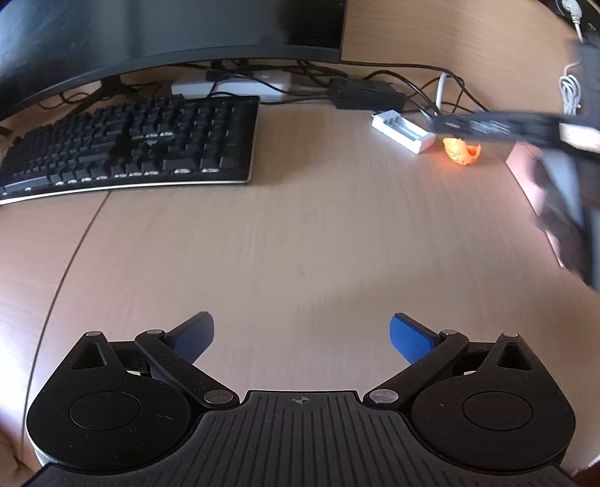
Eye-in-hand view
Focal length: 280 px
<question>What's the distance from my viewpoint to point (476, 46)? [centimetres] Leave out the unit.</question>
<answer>29.6</answer>
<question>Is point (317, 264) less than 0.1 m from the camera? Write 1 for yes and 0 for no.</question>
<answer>0</answer>
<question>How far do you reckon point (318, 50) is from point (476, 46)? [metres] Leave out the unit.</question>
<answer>0.290</answer>
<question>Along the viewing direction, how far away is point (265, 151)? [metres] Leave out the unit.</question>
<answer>0.286</answer>
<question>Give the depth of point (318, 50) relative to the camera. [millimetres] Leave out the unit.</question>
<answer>248</answer>
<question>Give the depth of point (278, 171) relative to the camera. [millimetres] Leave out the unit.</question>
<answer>268</answer>
